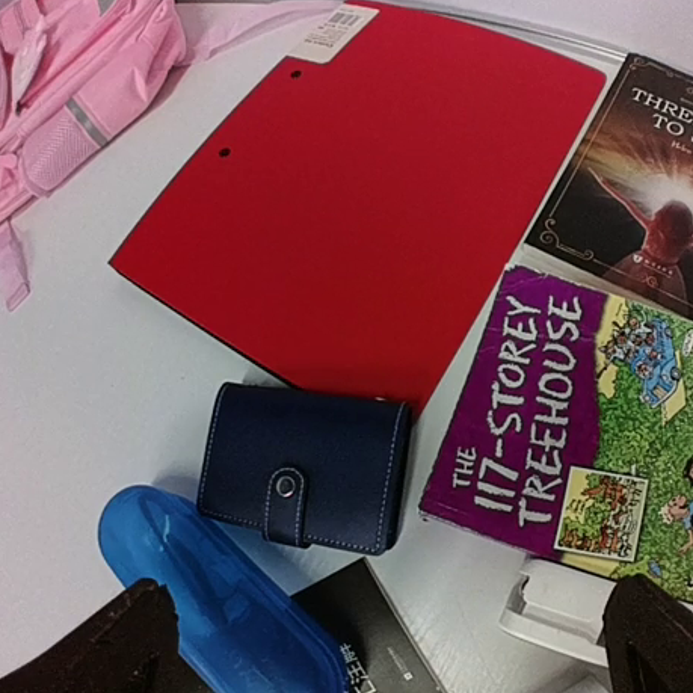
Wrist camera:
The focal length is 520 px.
TCP to the dark wallet along tool axis	5.3 in.
the red folder forward distance from tips along the gripper's pointing direction	9.6 in.
fingertips → the dark-covered book at pixel (669, 204)	11.1 in.
fingertip-to-dark wallet lateral offset	1.8 in left.
left/right shift for the red folder	1.4 in left.
